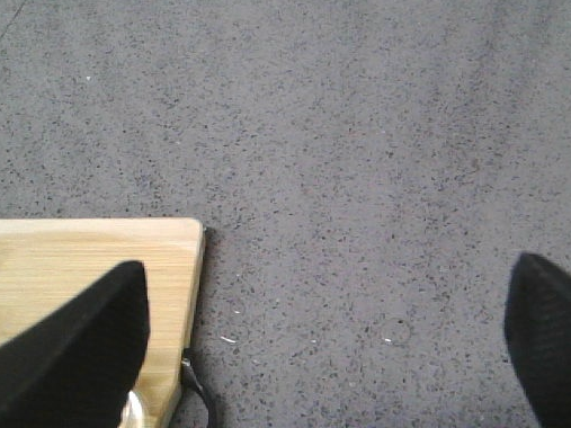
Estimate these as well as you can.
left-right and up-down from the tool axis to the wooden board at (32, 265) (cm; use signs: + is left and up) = 17.2, -10.6
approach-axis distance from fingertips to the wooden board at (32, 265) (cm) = 17.9
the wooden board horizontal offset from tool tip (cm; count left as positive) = 17.2
